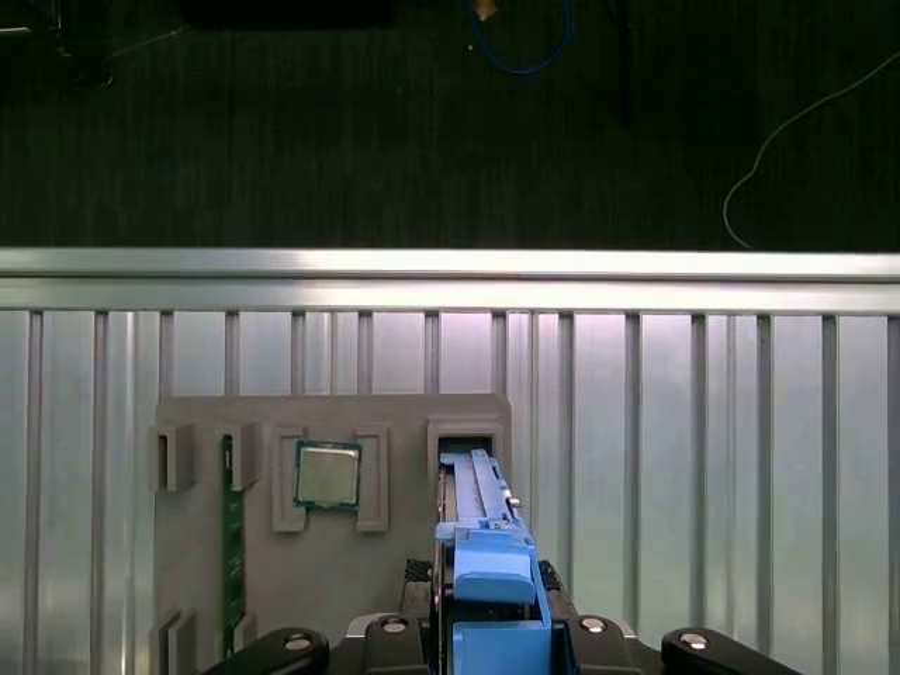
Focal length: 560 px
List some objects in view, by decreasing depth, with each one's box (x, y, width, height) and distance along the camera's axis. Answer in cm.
- cpu processor chip: [294, 440, 67, 70]; 30.7 cm
- green ram stick: [221, 436, 25, 222]; 30.4 cm

